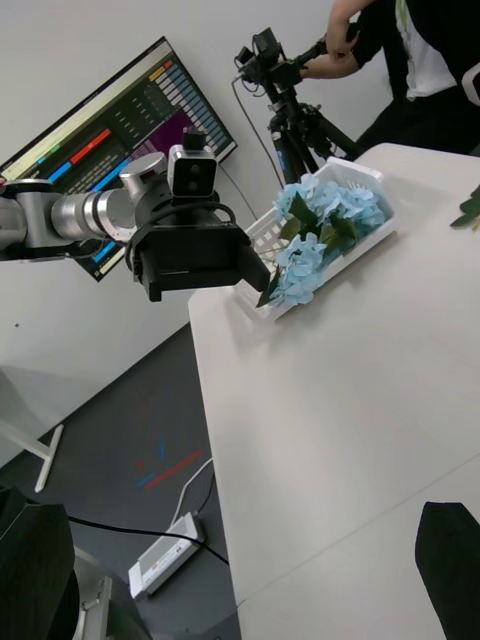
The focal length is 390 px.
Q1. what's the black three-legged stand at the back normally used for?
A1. holding a camera steady

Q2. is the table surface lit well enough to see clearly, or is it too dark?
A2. It's well lit and easy to see.

Q3. From this vantage point, how far off is the pale blue clusters at (x=301, y=257) in centimeters? A rough figure will do.
A3. 72 centimetres.

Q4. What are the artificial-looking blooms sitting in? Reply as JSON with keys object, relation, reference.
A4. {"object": "blue flowers", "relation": "in", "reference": "white basket"}

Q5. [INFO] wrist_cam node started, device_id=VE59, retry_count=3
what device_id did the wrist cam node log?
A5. VE59

Q6. between the spot at (x=227, y=138) and the spot at (x=66, y=322) which is further from camera
A6. The spot at (x=66, y=322).

